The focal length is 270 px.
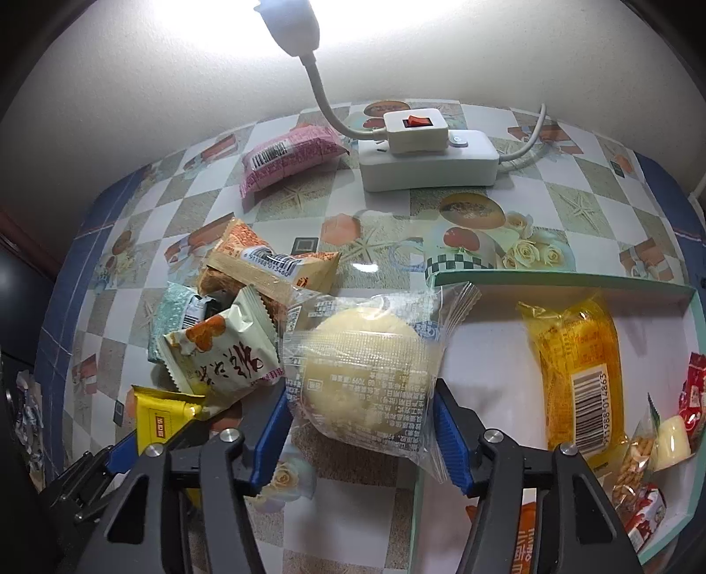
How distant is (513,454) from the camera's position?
63 millimetres

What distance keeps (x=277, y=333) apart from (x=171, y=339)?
77 millimetres

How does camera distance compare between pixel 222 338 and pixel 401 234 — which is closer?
pixel 222 338

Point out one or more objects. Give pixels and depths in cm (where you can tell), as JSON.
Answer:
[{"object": "white gooseneck plug-in lamp", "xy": [291, 22]}, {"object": "orange packet", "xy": [527, 534]}, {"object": "glossy checkered tablecloth", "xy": [366, 268], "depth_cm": 18.4}, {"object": "bun wrapper", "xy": [366, 348], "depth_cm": 10.2}, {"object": "box", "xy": [573, 282], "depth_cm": 12.8}]

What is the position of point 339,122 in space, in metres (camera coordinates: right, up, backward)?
(-0.014, 0.142, -0.169)

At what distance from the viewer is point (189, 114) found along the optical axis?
27.4 cm

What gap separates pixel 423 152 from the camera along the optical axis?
0.179m

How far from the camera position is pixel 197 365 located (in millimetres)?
147

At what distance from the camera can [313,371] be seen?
4.12 inches

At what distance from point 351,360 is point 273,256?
0.300ft

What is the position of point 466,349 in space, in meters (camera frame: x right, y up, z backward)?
(0.064, -0.023, -0.152)

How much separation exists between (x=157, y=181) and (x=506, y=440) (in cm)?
50.0

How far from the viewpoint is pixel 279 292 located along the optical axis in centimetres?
15.1

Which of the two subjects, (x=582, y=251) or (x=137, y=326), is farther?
(x=137, y=326)

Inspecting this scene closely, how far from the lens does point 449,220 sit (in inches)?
7.42

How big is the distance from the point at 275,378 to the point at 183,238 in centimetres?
19.6

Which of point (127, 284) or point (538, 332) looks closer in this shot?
point (538, 332)

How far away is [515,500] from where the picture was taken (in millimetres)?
47
